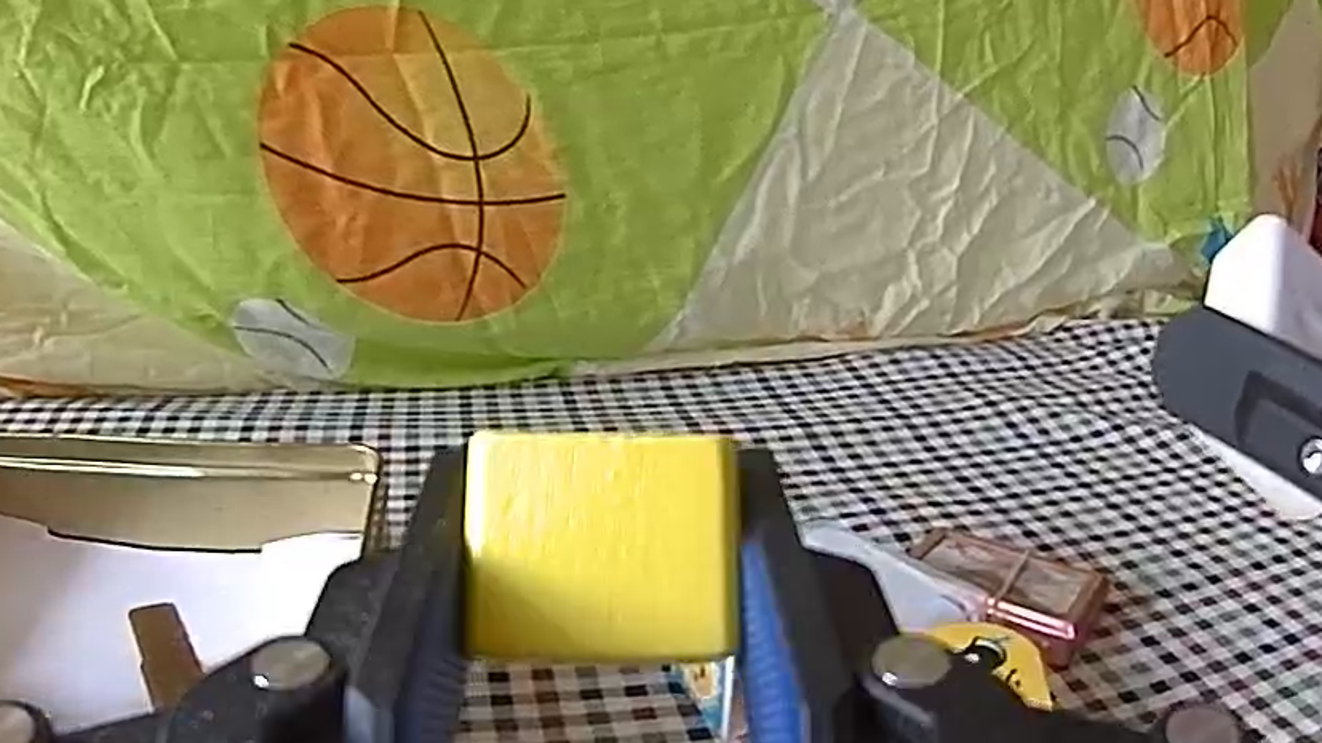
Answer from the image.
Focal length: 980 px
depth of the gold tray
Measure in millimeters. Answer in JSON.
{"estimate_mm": 325}
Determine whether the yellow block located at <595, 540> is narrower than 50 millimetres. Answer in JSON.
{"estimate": true}
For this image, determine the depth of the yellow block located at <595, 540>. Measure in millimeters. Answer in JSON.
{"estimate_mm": 100}
